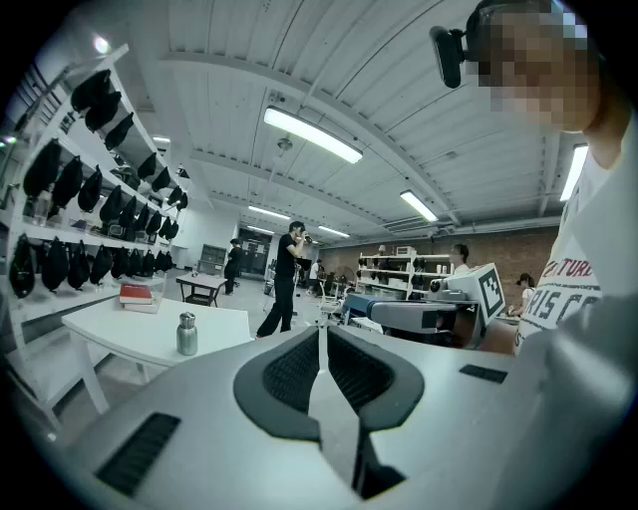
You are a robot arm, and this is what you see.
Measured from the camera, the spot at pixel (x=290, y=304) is 2.08 meters away.
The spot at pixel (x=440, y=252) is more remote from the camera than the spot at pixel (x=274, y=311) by 1.29 meters.
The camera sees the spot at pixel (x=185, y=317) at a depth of 0.36 meters.
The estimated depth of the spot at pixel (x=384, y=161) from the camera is 2.02 meters.
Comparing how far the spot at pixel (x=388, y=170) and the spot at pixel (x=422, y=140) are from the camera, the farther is the spot at pixel (x=388, y=170).
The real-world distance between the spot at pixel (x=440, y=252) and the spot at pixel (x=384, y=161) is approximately 2.84 meters.
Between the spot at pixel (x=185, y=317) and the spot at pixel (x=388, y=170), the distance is 2.88 meters.
